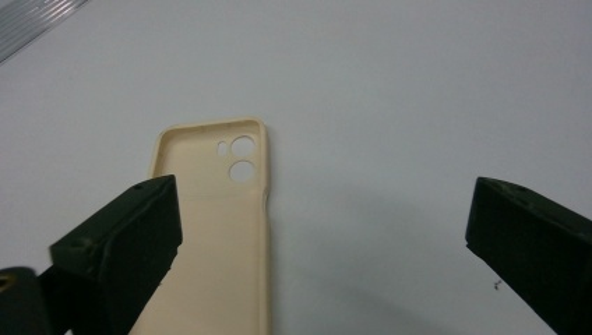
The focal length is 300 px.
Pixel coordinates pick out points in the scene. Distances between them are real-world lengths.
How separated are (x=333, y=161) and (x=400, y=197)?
0.161 feet

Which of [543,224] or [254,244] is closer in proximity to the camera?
[543,224]

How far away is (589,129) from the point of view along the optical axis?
19.9cm

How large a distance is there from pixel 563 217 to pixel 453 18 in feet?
0.869

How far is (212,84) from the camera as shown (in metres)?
0.258

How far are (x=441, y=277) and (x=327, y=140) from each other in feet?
0.362

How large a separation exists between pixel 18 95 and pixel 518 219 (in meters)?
0.377

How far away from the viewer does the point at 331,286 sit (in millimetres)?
164

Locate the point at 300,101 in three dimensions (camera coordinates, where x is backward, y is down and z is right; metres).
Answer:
(-0.238, -0.052, 0.004)

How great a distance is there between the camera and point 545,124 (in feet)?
0.670

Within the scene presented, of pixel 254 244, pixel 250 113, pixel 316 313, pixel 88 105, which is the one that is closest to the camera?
pixel 316 313

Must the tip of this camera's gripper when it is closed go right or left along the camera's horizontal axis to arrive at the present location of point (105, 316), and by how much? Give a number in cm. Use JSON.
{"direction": "left", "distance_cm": 4.5}

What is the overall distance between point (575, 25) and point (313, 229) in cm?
28.0

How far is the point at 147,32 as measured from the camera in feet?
1.018

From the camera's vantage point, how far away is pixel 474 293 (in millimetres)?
155

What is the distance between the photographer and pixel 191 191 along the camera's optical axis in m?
0.204

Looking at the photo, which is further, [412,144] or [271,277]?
[412,144]

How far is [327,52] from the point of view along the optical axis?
0.873 feet

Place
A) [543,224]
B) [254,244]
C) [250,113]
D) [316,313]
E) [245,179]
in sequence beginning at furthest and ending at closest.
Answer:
[250,113], [245,179], [254,244], [316,313], [543,224]

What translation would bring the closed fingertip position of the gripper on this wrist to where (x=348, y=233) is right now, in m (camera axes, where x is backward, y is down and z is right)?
(-0.066, 0.033, 0.022)

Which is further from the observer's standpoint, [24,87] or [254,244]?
[24,87]

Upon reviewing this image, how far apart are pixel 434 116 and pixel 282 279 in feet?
0.505

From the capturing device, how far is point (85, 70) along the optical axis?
0.287 meters

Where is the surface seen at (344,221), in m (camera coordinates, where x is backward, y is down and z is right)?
(-0.183, 0.033, 0.029)

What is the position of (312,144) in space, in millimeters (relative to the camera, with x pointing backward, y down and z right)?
(-215, -16, 12)

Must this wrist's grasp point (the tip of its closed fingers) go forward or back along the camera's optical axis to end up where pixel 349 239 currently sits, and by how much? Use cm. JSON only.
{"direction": "forward", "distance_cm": 6.4}

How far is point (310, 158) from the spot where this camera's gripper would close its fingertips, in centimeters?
9.8
